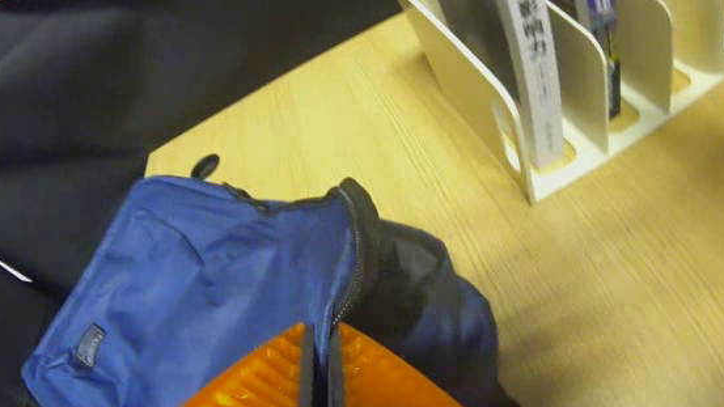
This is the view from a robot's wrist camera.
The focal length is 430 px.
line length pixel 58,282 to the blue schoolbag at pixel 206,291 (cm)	63.9
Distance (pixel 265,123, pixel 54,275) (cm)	59.8
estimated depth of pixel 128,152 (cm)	70.0
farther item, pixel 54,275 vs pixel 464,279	pixel 54,275
